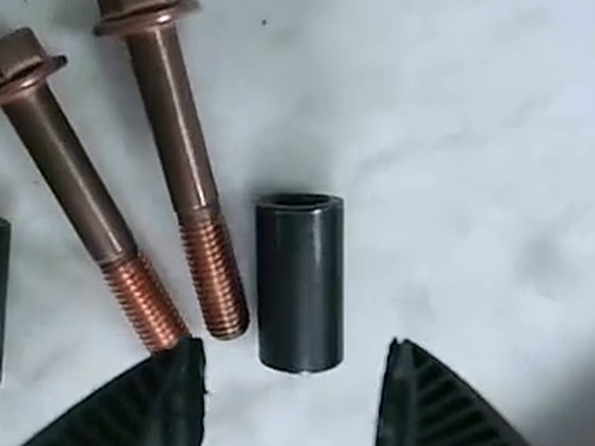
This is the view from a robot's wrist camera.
The spot at (393, 287) — depth? I need it in cm. Just the number.
16.5

Work out how far the spot at (255, 137) is from the spot at (26, 253). I need it in cm. Just the number.
5.1

I want to know how far the spot at (191, 37) is from the camera. I need it in cm. Just the number.
15.1

Please report the distance between the lens and the spot at (255, 137). I need it in cm. Just the number.
15.6

For this image, is the camera closer to the spot at (2, 99) or not, when compared with the spot at (421, 68)?
Yes

